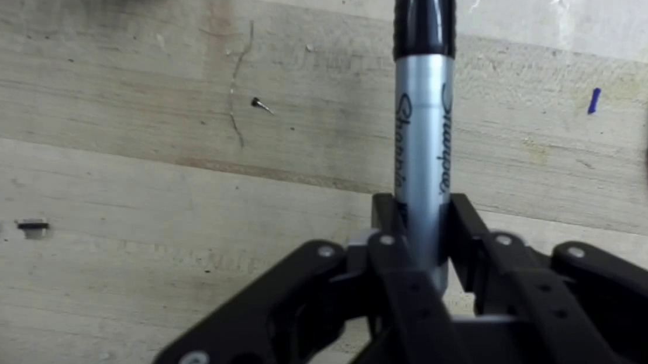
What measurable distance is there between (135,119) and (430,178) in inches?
6.43

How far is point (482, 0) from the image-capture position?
222mm

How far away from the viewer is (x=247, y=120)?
23.1 centimetres

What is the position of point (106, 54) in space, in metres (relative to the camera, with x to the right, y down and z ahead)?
(-0.114, -0.067, 0.231)

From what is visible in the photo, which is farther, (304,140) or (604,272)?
(304,140)

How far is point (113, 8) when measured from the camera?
228mm

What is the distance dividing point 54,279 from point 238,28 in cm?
17.0

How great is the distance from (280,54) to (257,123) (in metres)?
0.039

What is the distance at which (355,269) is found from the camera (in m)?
0.120

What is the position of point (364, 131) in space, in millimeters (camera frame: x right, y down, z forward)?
(22, -27, 230)

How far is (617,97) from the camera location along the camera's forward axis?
0.225 meters

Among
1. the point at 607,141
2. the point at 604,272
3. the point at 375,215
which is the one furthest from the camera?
the point at 607,141

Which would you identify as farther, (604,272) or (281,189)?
(281,189)

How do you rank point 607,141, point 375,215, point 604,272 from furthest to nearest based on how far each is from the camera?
point 607,141
point 375,215
point 604,272

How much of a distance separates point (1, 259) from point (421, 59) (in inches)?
9.65

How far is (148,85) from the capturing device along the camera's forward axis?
23.1 centimetres

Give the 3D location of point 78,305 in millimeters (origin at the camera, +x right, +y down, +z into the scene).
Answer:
(-135, 68, 244)

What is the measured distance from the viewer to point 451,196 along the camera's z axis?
0.526 ft

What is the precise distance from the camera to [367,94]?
228 mm

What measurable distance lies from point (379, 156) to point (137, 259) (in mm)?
143

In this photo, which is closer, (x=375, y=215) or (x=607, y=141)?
(x=375, y=215)

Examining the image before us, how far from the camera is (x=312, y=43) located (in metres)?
0.227
